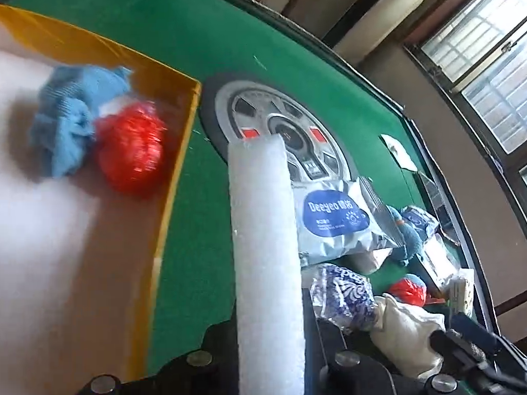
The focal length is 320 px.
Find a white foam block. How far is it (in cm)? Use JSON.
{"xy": [266, 248], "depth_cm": 6.5}
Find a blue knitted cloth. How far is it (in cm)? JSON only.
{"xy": [72, 98], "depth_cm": 15.4}
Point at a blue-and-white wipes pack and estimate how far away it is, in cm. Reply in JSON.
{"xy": [343, 219], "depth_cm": 26.6}
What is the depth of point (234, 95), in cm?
33.9
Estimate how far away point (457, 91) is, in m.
1.484
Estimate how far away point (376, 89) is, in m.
0.738
